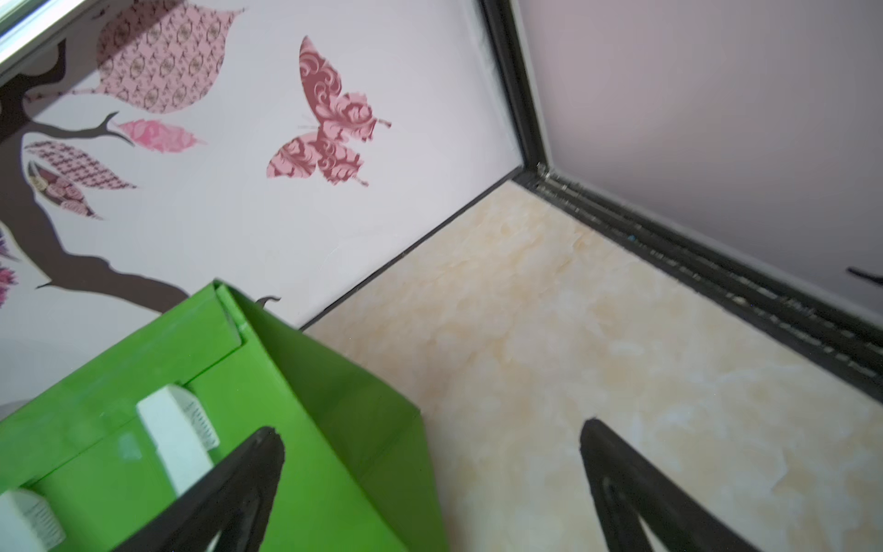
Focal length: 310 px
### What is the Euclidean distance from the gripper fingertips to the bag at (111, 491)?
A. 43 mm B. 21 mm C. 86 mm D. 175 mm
D. 175 mm

